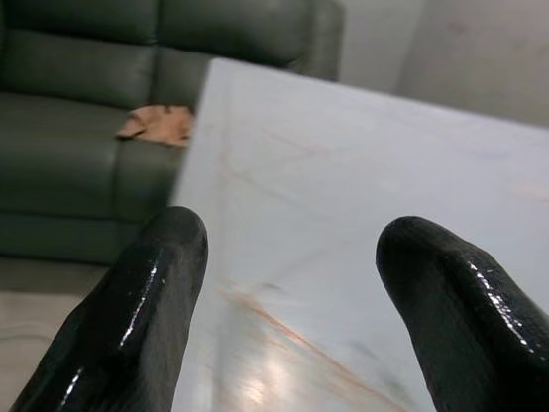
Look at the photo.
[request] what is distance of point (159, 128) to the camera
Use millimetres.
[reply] approximately 1059 mm
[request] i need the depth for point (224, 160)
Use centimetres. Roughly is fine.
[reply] approximately 38 cm
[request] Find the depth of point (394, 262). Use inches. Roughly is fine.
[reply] approximately 4 in
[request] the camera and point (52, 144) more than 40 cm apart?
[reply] yes
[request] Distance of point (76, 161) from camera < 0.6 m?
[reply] no
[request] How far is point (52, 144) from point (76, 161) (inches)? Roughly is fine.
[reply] approximately 3 in
